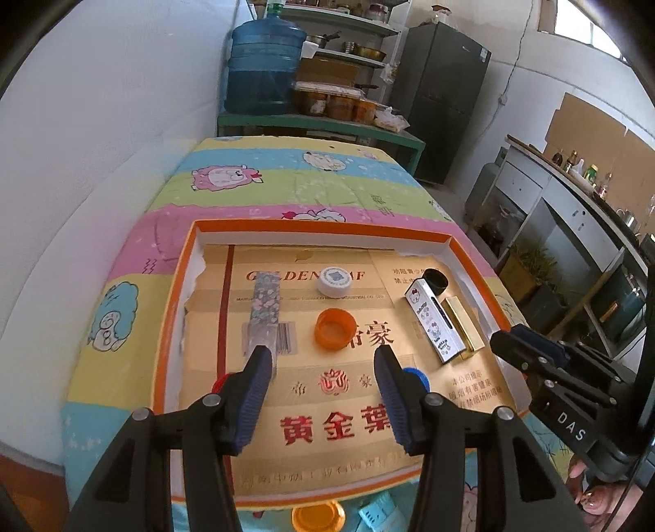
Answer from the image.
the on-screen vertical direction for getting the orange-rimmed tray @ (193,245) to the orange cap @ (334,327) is down
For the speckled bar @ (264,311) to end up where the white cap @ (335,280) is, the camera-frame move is 5.1 cm right, 2.2 cm up and 4.7 cm forward.
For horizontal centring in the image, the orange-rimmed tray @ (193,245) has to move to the right.
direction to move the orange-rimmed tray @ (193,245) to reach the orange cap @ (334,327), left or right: right
